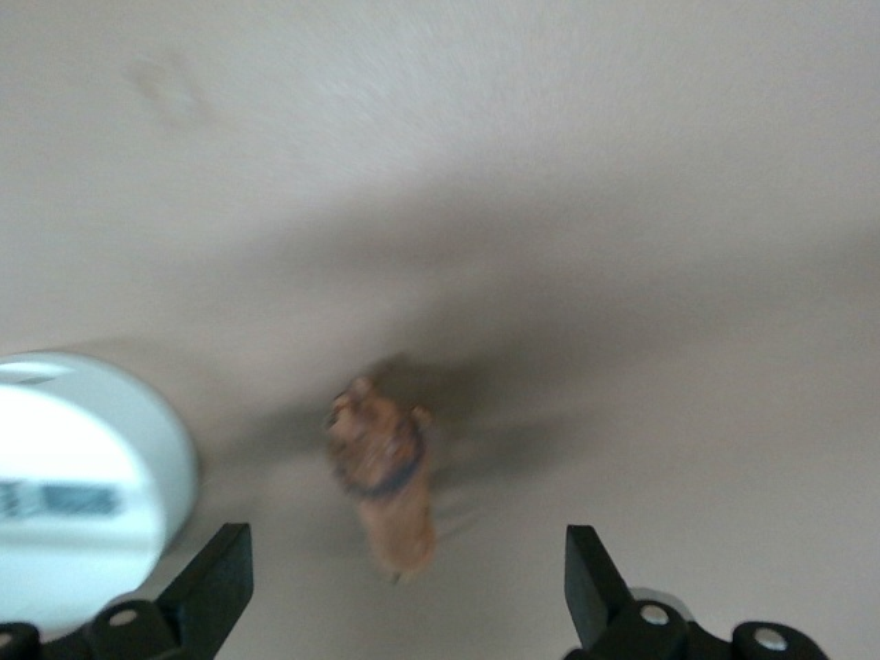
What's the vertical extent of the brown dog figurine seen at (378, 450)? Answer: The brown dog figurine seen at (378, 450) rises 6.6 cm from the work surface.
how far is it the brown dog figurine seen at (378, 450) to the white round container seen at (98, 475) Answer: From the brown dog figurine seen at (378, 450) to the white round container seen at (98, 475) it is 12.8 cm.
